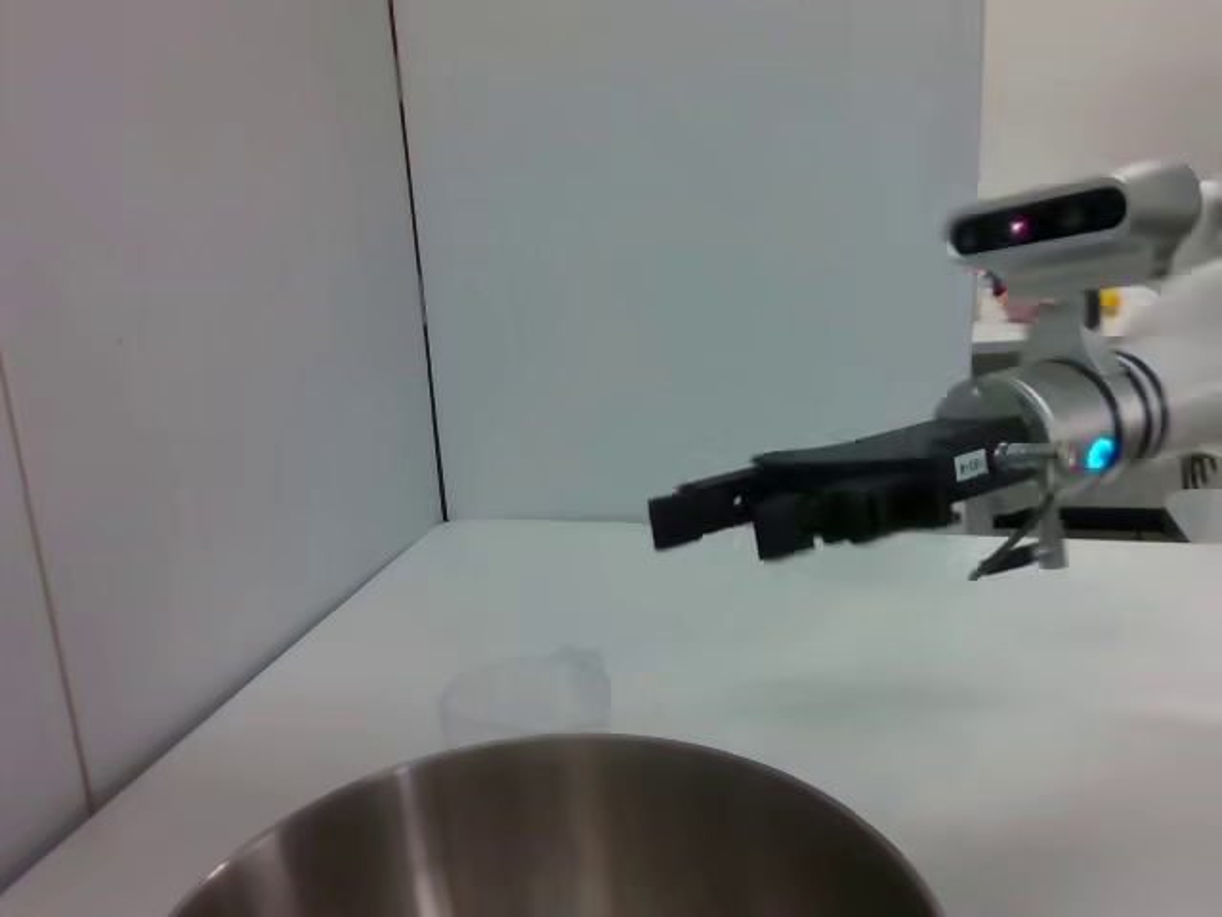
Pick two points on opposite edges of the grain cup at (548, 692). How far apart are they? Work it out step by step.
Actual size: about 9.3 cm
Endpoints: (439, 704), (610, 686)
Size in pixels = sqrt((610 - 439)^2 + (704 - 686)^2) = 172 px
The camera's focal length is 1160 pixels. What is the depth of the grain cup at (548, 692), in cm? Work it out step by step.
Distance = focal length * actual size / size in pixels = 1160 * 9.3 / 172 = 62.7 cm
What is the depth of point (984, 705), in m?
0.592
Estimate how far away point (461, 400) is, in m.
0.892
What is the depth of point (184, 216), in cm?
60.6
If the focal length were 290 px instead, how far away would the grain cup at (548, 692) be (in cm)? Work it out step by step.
Distance = focal length * actual size / size in pixels = 290 * 9.3 / 172 = 15.7 cm
